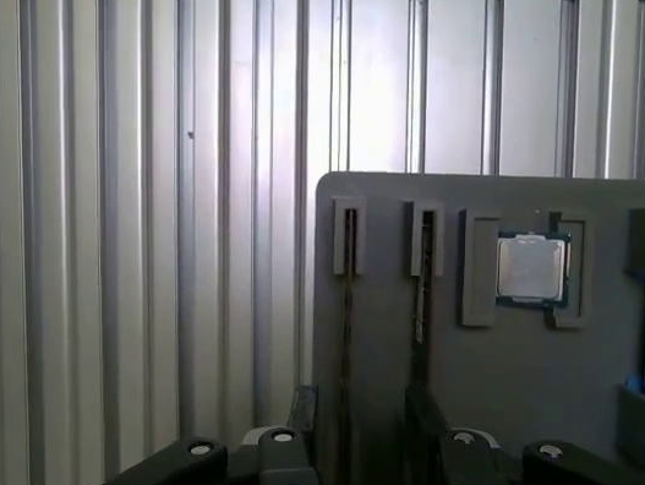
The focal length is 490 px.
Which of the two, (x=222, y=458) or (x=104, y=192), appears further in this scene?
(x=104, y=192)

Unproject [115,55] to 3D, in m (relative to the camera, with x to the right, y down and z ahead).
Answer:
(-0.106, -0.095, 0.249)

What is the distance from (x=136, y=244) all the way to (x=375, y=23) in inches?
6.57

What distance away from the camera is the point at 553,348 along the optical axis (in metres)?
0.246

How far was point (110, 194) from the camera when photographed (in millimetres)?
251

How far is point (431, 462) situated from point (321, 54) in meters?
0.202

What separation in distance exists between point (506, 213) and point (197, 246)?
15.8 cm

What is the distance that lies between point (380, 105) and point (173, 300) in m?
0.147

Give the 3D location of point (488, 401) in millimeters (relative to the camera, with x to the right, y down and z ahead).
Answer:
(86, 82, 247)

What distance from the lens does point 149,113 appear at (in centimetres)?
25.0

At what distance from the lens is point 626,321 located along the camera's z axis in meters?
0.245

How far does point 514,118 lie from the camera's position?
249 millimetres

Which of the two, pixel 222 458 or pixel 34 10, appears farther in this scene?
pixel 34 10

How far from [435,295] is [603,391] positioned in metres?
0.104

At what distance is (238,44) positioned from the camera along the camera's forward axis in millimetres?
248

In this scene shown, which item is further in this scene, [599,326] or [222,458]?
[599,326]

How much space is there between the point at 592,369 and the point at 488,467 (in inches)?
7.40

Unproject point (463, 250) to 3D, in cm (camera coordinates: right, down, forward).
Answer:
(7.0, 0.4, 24.1)

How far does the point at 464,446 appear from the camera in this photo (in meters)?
0.105

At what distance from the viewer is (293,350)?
0.254 meters

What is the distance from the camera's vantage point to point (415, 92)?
24.9 centimetres
